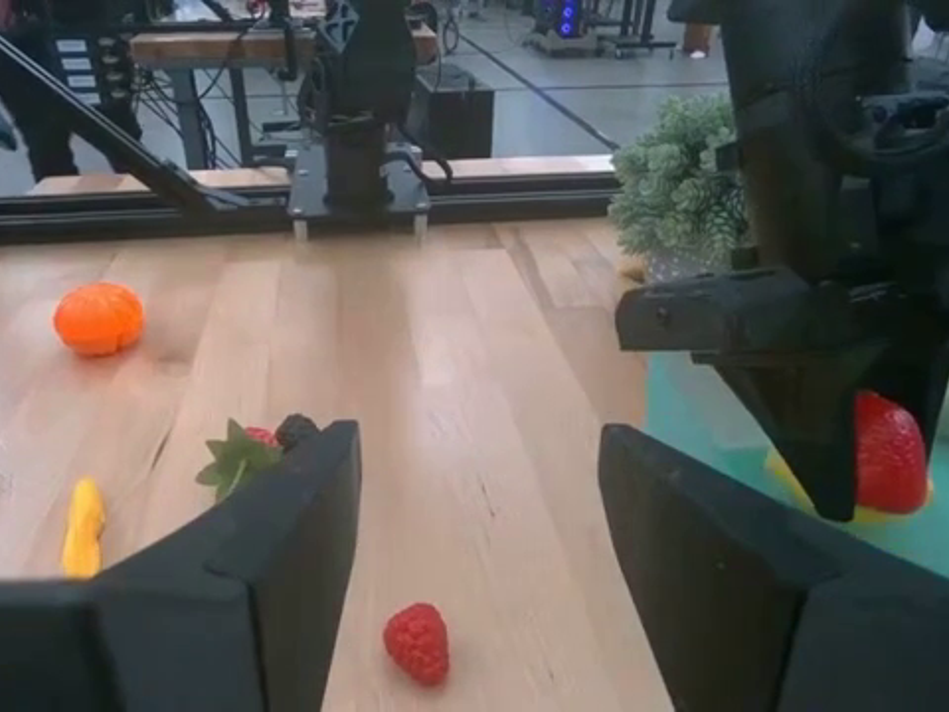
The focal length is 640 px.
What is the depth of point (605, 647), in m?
0.25
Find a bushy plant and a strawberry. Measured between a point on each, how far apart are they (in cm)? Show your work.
Bushy plant: at (679, 216), depth: about 37.8 cm
Strawberry: at (416, 633), depth: about 23.1 cm
Difference across the image: about 23.9 cm
Depth difference = 37.8 - 23.1 = 14.7 cm
Total distance = sqrt(difference across the image^2 + depth difference^2) = sqrt(23.9^2 + 14.7^2) = 28.1 cm
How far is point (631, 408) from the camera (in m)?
0.37
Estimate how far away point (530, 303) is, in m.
0.47
